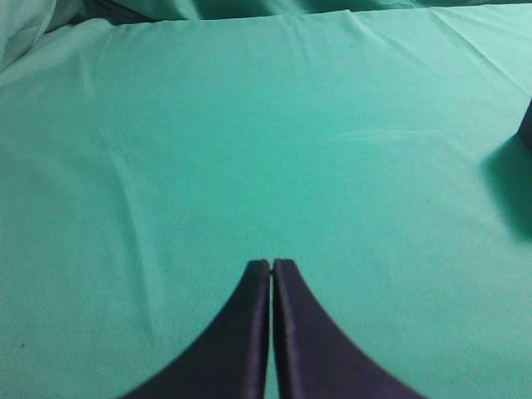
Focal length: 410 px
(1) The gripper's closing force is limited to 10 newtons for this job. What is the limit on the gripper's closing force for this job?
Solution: The closing force is limited to 10 newtons.
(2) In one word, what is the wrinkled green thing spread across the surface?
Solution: Cloth
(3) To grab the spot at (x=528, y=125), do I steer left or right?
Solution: Right
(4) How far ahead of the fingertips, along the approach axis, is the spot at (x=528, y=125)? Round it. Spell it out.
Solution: Twenty-six centimetres
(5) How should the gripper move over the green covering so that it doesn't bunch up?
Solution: Stay clear and avoid dragging
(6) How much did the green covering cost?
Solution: I can't tell its price from the photo.
